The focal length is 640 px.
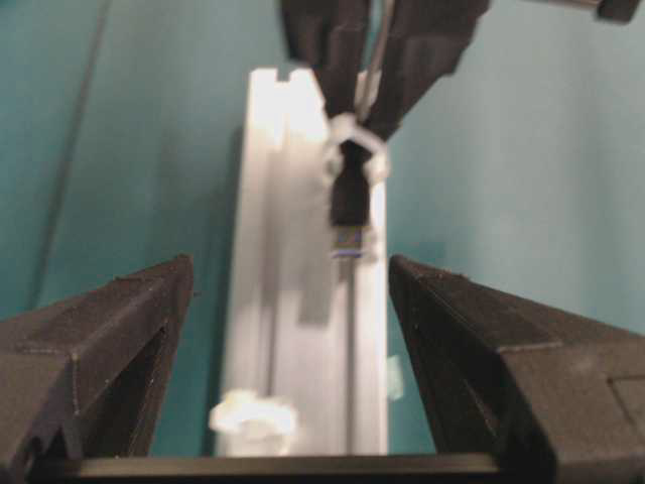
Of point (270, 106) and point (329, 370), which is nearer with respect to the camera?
point (329, 370)

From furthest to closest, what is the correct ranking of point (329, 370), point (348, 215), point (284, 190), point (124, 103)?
point (124, 103)
point (284, 190)
point (329, 370)
point (348, 215)

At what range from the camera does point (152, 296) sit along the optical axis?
11.6 centimetres

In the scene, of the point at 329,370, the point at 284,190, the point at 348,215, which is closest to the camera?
the point at 348,215

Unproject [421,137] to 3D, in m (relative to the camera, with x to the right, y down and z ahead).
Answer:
(0.051, -0.046, 0.296)

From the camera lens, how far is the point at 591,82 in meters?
0.309

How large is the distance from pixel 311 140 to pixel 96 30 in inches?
5.16

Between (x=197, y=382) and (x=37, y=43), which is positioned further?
(x=37, y=43)

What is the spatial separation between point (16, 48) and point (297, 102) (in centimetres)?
14.6

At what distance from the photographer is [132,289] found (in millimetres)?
114

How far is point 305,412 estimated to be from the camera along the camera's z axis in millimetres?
233

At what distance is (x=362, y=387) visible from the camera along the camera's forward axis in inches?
9.44

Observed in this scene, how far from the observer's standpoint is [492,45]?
31.8 centimetres

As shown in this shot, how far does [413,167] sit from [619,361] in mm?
215

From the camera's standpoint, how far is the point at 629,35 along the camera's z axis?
1.053 ft

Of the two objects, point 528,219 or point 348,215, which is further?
point 528,219

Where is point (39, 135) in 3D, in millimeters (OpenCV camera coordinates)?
(-125, -47, 295)

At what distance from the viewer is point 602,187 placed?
28.6 cm

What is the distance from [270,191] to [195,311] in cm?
5.9

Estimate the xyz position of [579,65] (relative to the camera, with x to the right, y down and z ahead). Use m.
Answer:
(0.132, -0.085, 0.313)

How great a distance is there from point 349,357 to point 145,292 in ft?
0.463

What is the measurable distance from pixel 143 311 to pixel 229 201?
0.570ft

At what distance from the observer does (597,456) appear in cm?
6.5
